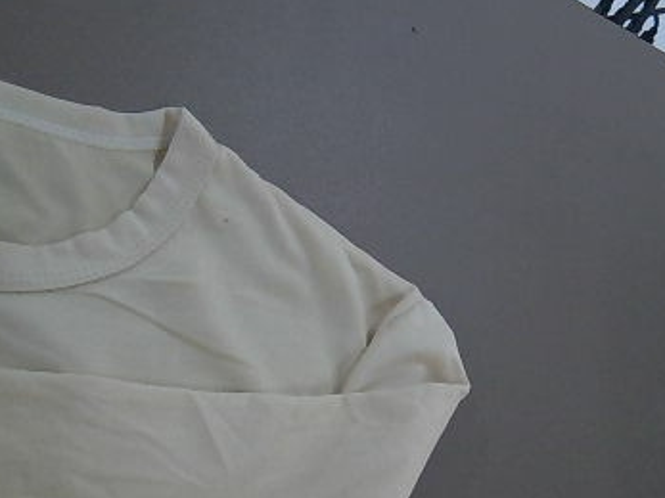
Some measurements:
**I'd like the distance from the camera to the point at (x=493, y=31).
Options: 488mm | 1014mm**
488mm

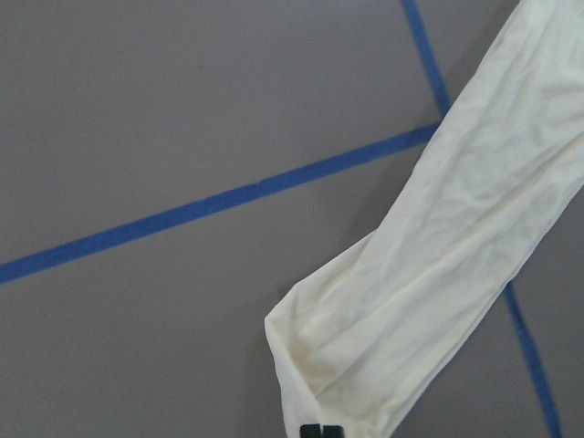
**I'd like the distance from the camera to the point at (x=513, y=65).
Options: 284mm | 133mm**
284mm

